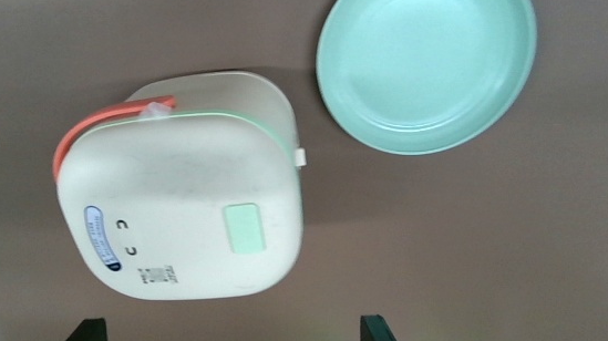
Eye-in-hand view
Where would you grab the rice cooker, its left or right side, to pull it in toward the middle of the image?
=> Right.
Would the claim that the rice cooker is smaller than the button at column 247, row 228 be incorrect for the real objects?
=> Yes.
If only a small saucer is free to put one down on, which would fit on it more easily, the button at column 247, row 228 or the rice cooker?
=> The button.
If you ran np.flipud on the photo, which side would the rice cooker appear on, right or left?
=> Left.
